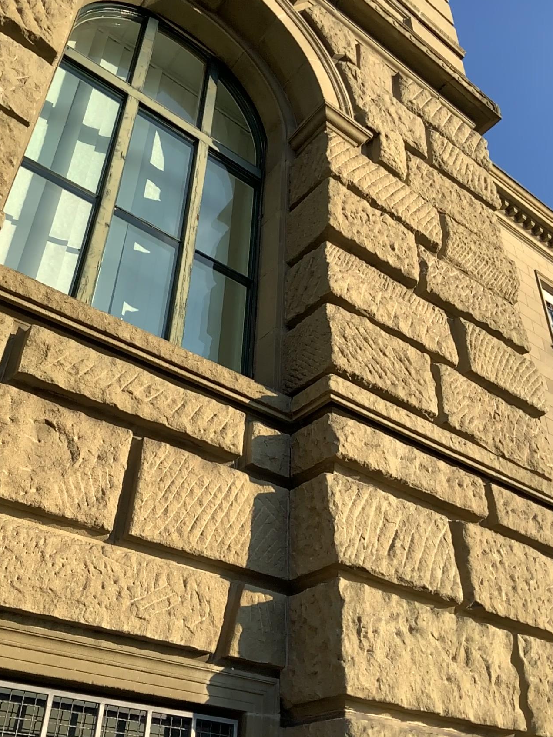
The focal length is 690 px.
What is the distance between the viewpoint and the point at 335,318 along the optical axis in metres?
3.74

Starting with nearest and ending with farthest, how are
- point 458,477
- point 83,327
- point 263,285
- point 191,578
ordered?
point 191,578, point 83,327, point 458,477, point 263,285

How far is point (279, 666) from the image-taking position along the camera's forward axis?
2855 millimetres

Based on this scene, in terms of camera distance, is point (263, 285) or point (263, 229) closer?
point (263, 285)

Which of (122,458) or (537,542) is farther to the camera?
(537,542)

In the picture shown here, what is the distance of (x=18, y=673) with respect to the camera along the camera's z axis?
230 centimetres

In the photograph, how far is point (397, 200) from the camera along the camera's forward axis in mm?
4867

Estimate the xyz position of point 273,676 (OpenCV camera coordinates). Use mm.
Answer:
(-14, 1270, 2852)

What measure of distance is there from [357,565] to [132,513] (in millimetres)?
973

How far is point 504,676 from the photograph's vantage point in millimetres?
3133

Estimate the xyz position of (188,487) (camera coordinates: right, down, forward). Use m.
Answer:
(-0.38, 0.51, 2.97)

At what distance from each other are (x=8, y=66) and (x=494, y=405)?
126 inches

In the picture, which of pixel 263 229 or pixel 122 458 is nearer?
pixel 122 458

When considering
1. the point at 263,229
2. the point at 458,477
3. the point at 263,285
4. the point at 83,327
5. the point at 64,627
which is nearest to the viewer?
the point at 64,627

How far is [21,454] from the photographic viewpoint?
100 inches

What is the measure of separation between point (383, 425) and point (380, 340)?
0.56 metres

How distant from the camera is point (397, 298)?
4.21 m

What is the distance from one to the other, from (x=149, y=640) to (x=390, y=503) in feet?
4.28

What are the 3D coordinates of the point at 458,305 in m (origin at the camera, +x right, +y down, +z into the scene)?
(1.22, -0.43, 4.67)

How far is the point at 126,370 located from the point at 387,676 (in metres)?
1.64

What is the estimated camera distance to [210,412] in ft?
10.5

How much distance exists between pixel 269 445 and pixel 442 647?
1178 millimetres

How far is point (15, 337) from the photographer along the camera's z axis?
9.05 feet
